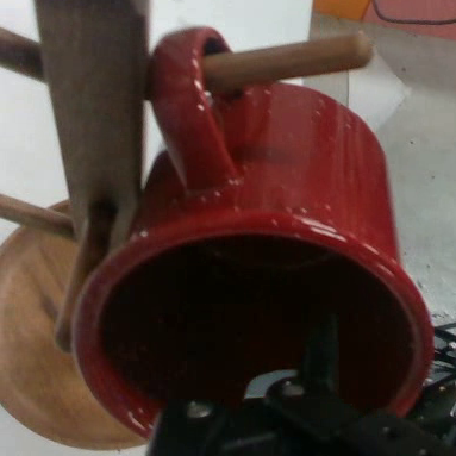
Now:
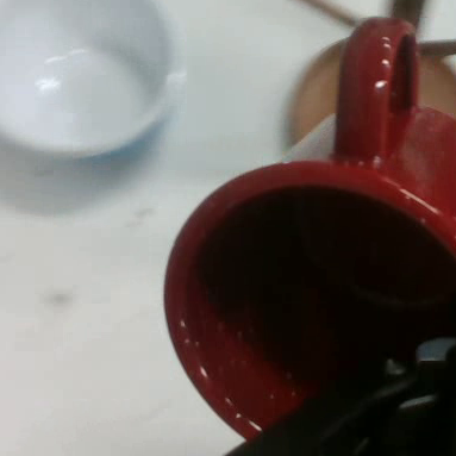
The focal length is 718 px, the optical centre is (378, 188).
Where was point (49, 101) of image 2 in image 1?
out of view
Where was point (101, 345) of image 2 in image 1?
out of view
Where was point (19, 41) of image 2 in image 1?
out of view
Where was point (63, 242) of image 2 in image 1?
out of view
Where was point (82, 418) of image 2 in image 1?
out of view
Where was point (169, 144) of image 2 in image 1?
out of view
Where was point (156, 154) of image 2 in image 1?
out of view
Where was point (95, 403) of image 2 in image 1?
out of view
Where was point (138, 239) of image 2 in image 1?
out of view
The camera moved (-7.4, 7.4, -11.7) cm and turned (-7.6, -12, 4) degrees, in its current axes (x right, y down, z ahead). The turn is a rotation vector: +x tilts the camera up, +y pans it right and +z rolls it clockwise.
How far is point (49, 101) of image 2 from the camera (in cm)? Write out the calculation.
Same point in image 1: out of view, so can't triangulate
Depth by eye ≈ 54.9 cm
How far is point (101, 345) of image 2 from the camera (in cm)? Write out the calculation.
Same point in image 1: out of view, so can't triangulate
Depth by eye ≈ 51.4 cm
